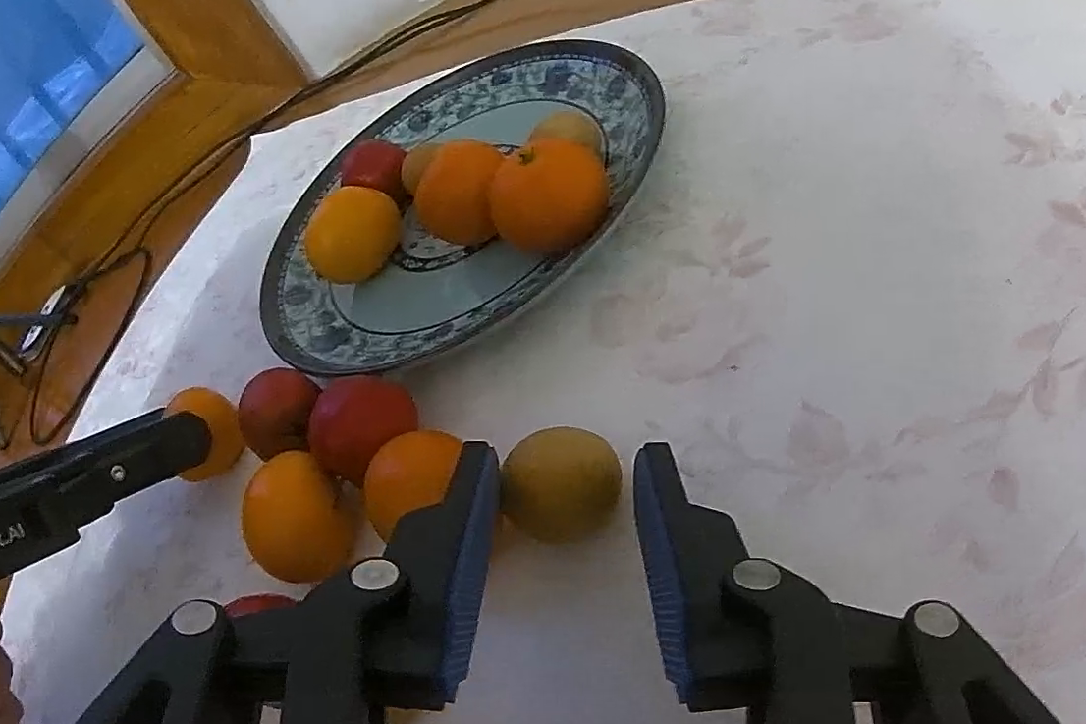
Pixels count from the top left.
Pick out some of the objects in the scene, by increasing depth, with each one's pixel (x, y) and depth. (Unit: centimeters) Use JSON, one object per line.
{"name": "orange fruit", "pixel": [413, 470], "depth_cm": 12.9}
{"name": "orange fruit", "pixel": [294, 524], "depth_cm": 13.7}
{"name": "orange fruit", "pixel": [548, 196], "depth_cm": 16.4}
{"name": "orange fruit", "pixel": [452, 197], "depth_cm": 18.5}
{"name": "blue patterned plate", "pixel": [433, 297], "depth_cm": 19.9}
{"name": "orange fruit", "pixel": [350, 236], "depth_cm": 20.3}
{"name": "red apple", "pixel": [376, 164], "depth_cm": 23.0}

